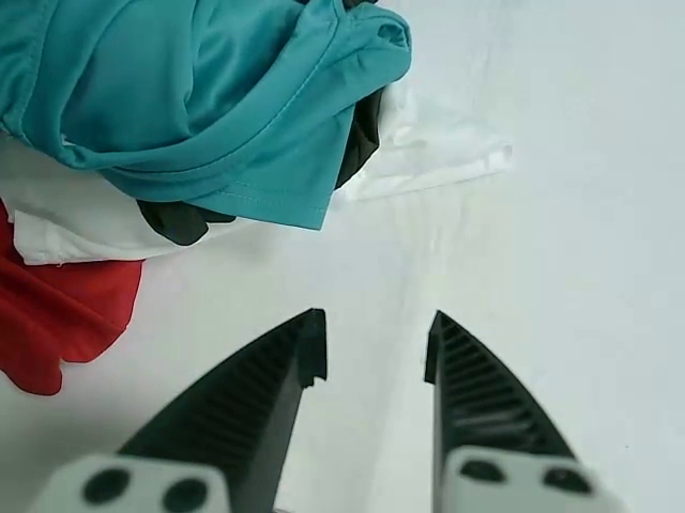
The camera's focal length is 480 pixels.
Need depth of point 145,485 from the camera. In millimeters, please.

72 mm

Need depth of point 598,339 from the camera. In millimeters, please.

289 mm

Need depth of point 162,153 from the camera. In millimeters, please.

178 mm

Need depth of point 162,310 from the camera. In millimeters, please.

259 mm

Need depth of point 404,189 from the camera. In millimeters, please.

270 mm

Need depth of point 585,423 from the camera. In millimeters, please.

291 mm

